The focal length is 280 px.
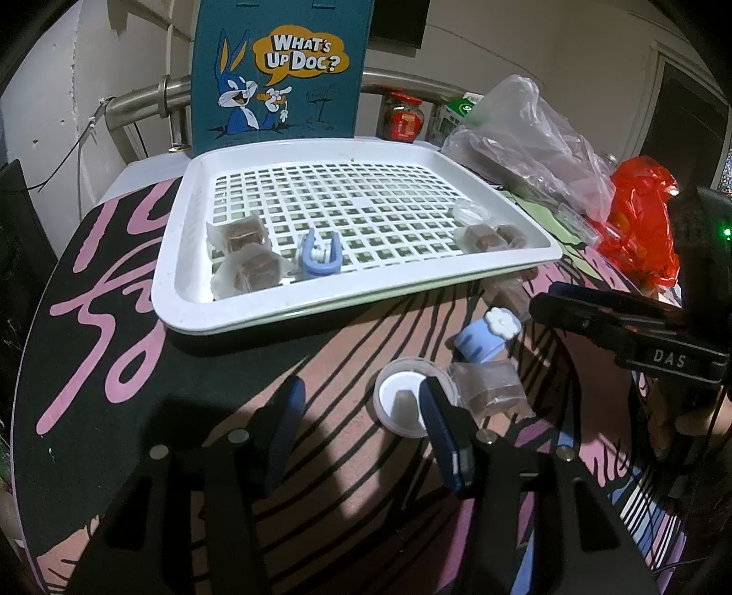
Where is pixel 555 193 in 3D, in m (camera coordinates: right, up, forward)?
(0.313, 0.188, 0.349)

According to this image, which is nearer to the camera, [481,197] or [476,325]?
[476,325]

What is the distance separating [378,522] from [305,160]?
1.124 ft

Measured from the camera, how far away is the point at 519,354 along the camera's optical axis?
0.550 ft

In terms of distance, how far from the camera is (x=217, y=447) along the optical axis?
67 millimetres

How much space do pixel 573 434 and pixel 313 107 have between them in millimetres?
493

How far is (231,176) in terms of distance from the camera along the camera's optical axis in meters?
0.256

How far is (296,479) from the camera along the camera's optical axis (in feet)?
0.337

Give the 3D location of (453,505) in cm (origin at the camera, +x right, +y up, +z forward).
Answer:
(4.2, -9.0, 10.1)

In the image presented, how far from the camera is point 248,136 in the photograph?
1.105 ft

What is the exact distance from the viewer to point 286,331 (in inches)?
6.06

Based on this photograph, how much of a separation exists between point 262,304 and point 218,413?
0.058 metres

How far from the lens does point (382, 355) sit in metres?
0.153

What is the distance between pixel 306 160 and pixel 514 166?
32.3 cm

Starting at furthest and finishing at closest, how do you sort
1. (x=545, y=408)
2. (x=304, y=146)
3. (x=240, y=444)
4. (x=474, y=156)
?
(x=474, y=156)
(x=304, y=146)
(x=545, y=408)
(x=240, y=444)

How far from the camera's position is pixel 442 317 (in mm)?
179

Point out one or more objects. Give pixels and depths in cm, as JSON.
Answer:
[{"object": "tray", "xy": [183, 293], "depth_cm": 12.4}]

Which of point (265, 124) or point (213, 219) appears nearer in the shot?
point (213, 219)
